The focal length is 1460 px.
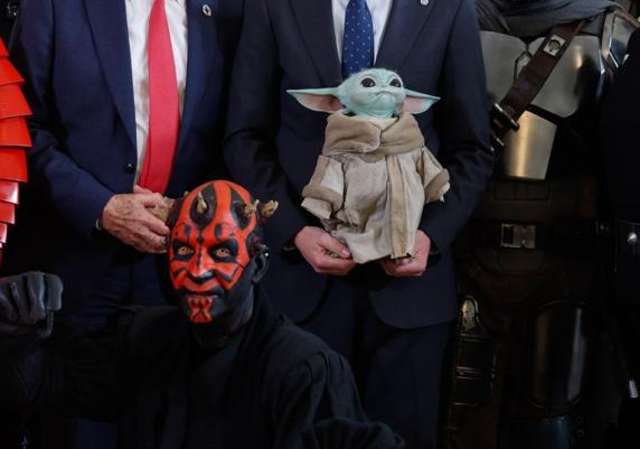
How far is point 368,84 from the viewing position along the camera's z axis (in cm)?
304

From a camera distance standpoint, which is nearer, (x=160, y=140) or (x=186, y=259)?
(x=186, y=259)

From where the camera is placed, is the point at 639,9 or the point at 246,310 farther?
the point at 639,9

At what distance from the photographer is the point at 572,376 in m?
3.57

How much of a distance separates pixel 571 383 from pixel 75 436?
1.19 metres

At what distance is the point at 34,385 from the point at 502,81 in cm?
153

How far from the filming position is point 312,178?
309cm

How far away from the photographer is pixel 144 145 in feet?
10.8

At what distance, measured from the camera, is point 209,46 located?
11.0 ft

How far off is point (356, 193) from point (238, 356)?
0.58 m

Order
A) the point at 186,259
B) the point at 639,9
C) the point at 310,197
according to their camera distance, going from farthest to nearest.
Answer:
1. the point at 639,9
2. the point at 310,197
3. the point at 186,259

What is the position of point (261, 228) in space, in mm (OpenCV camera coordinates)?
(-114, 8, 2830)

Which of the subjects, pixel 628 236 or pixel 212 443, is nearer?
pixel 212 443

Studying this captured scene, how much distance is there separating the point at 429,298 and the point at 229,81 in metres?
0.68

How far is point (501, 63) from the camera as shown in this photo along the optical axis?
3595 millimetres

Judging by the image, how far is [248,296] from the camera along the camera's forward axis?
2.55m

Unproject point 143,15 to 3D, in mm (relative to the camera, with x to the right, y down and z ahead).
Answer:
(-407, -483, 3353)

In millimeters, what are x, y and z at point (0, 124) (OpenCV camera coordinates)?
(-677, -210, 3074)

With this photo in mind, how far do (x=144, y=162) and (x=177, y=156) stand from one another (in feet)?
0.25

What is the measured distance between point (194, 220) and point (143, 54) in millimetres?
929

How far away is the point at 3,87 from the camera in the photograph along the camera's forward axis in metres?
3.10

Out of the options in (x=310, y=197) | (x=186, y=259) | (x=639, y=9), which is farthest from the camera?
(x=639, y=9)

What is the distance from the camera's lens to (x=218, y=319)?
2.53 meters
